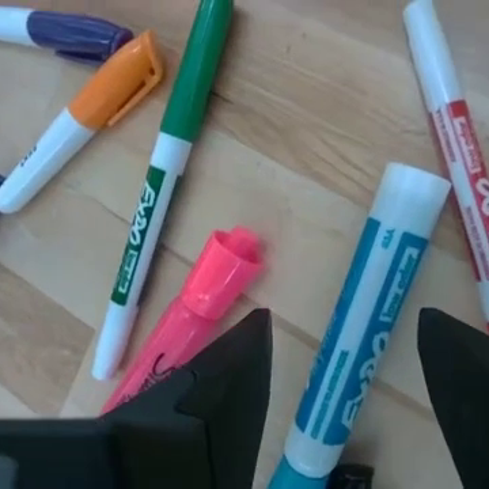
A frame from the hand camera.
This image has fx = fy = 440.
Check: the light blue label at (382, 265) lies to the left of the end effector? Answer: No.
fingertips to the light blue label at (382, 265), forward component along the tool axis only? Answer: 0.012 m.
